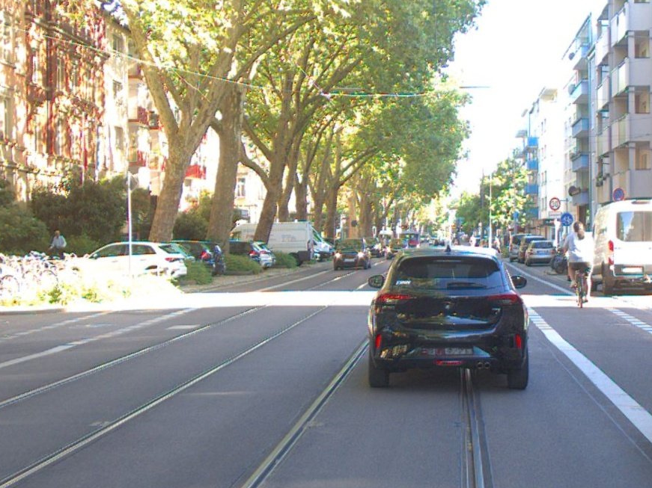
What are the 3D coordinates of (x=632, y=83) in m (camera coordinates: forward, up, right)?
(62.34, 8.05, 16.09)

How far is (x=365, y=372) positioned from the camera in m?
14.1

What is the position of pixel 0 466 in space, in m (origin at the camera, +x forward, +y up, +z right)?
(8.67, -1.49, -2.27)

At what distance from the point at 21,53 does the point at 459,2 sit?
24.8 meters

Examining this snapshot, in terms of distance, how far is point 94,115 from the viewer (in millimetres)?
71918

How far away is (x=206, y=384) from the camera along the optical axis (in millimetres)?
13164

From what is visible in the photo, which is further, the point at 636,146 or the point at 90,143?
the point at 90,143

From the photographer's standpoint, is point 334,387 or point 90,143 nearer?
point 334,387

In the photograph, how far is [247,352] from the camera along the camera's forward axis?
17115mm

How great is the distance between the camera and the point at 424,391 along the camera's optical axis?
486 inches

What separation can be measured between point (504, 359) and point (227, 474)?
4.55m

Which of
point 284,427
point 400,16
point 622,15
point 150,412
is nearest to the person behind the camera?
point 284,427

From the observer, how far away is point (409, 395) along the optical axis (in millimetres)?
12076

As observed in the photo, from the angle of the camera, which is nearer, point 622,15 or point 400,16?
point 400,16

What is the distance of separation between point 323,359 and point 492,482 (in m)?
7.96

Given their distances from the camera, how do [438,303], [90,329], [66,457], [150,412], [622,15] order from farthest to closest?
[622,15] → [90,329] → [438,303] → [150,412] → [66,457]

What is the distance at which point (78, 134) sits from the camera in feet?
229

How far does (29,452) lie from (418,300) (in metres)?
4.35

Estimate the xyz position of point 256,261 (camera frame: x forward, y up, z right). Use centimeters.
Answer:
(5490, -76, -312)

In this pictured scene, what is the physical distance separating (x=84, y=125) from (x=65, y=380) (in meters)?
50.4

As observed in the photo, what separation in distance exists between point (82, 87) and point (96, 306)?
4240 centimetres

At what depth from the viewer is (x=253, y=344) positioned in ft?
59.3

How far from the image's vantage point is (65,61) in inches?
2649
